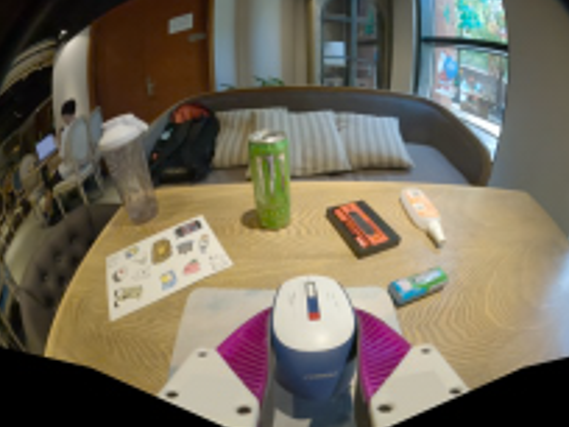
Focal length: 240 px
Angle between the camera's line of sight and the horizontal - 35 deg
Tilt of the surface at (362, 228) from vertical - 88 deg
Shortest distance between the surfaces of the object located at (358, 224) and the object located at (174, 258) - 175 millimeters
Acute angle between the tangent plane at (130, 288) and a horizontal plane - 0 deg
